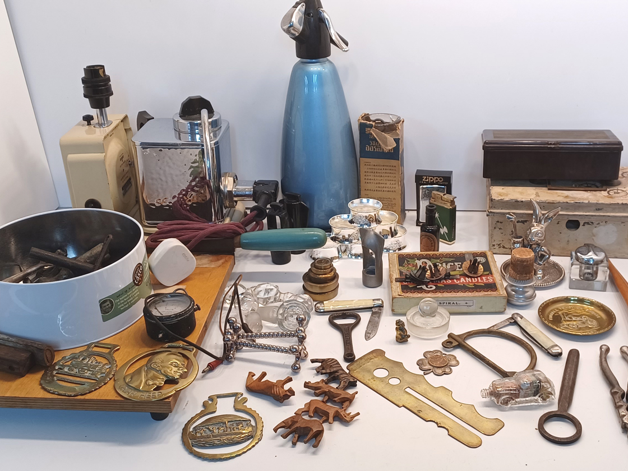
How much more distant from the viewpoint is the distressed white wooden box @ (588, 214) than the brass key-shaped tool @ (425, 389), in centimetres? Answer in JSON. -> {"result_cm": 23.2}
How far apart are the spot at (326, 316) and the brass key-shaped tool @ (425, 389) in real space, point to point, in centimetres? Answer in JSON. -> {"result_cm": 18.5}
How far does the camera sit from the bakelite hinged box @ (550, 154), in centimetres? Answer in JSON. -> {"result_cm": 111.2}
